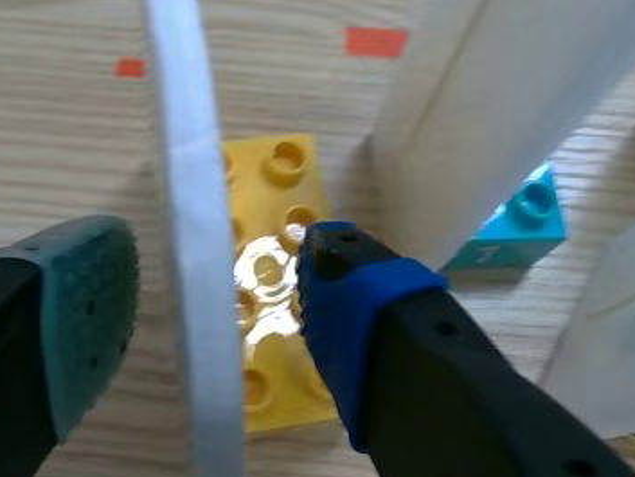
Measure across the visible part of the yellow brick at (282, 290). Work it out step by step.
Physical size ≈ 6.7 cm
Endpoints: (271, 138), (293, 425)
Size in pixels = √((293 - 271)² + (425 - 138)²) = 288 px
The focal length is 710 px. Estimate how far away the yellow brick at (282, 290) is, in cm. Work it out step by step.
Depth = focal length · physical size / size in pixels = 710 · 6.7 / 288 = 16.5 cm
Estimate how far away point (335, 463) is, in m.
0.156
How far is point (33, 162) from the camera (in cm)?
17.8
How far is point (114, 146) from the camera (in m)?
0.181
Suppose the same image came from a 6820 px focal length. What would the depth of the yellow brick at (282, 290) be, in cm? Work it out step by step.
Depth = focal length · physical size / size in pixels = 6820 · 6.7 / 288 = 158.7 cm
